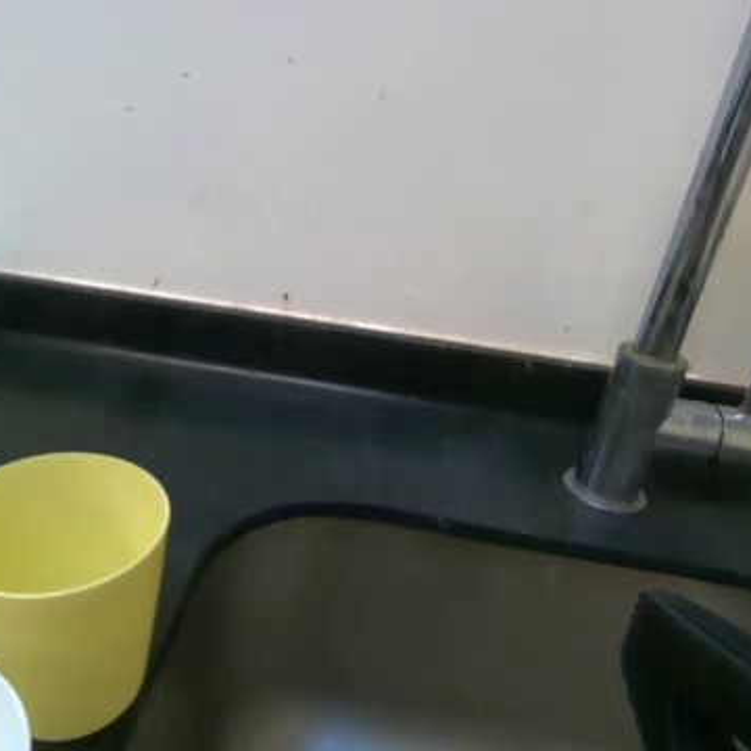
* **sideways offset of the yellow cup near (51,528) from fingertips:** left: 3.9in
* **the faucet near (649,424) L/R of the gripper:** right
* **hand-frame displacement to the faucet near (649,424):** right: 7.5in, then down: 5.0in, then forward: 10.0in
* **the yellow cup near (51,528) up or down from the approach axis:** down
